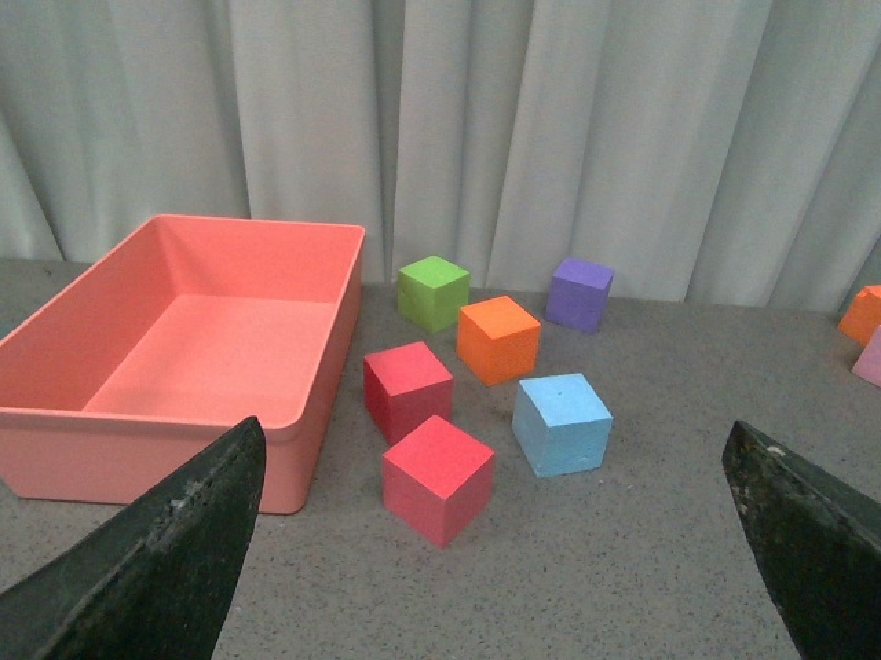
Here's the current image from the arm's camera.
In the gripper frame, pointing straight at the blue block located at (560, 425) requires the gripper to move down.
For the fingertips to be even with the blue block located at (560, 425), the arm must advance 26 centimeters.
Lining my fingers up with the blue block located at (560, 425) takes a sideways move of 9 centimeters to the right.
